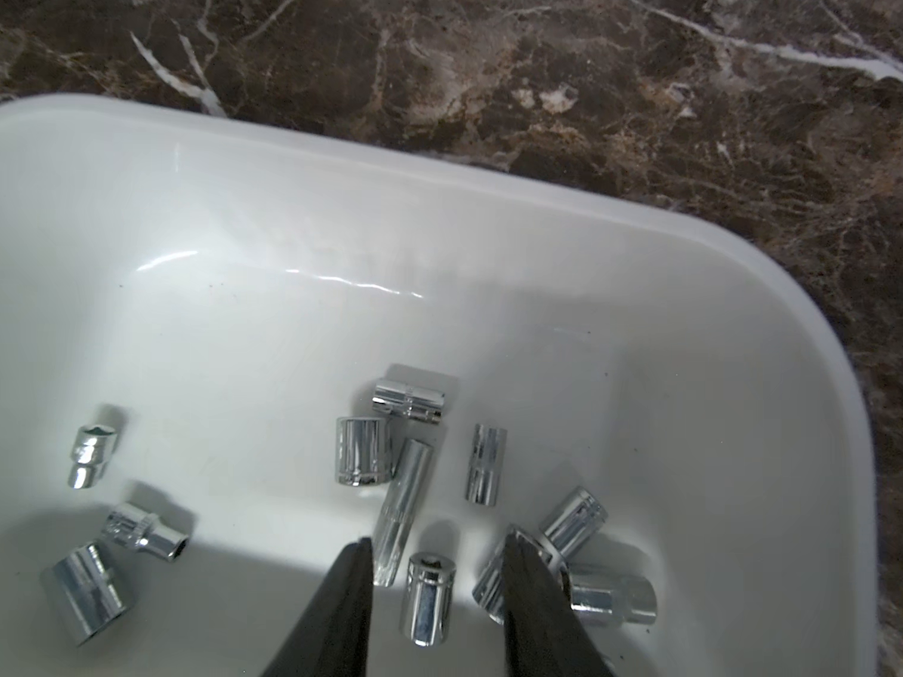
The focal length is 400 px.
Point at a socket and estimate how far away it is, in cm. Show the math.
Location: (428, 599)
Endpoints: (405, 598), (450, 602)
Apparent span = sqrt((450 - 405)**2 + (602 - 598)**2) = 45 px
True span ~ 1.5 cm
Depth = focal length * true span / apparent span = 400 * 1.5 / 45 = 13.3 cm
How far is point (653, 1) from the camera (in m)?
0.18
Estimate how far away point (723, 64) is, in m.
0.18
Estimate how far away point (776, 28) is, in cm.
18.1
